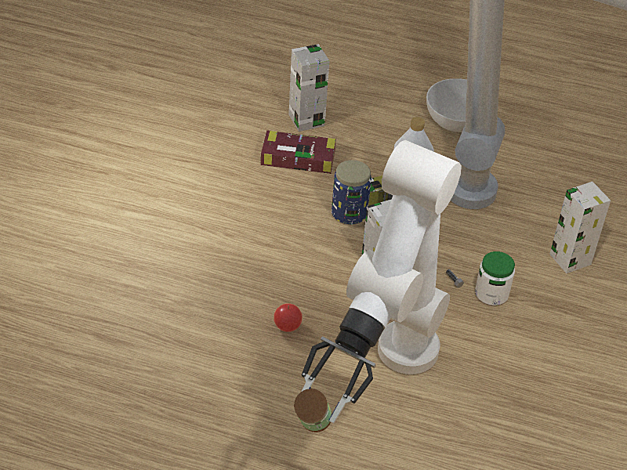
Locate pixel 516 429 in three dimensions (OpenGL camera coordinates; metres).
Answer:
(0.410, -0.393, -2.441)

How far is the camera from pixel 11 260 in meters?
2.702

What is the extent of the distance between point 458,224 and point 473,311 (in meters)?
0.274

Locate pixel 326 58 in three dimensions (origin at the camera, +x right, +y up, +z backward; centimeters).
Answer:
(3.1, 43.0, -294.7)

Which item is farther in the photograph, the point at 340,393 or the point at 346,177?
the point at 346,177

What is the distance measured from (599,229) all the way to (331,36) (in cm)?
104.3

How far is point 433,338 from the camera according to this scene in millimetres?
2556

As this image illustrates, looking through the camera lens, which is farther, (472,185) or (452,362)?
(472,185)

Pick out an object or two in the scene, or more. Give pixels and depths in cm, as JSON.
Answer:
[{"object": "box", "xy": [298, 152], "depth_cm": 295.3}]

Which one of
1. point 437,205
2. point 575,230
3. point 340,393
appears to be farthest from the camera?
point 575,230

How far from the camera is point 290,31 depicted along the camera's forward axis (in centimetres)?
337.3

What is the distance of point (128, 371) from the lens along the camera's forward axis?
8.190ft

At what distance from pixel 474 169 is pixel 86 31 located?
1192mm

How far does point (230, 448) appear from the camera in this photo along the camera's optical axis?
237.4cm

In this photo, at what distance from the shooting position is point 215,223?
281.8cm

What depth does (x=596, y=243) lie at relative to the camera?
273.0 centimetres

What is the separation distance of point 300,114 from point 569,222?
744 mm

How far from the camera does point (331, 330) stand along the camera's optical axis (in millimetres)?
2604
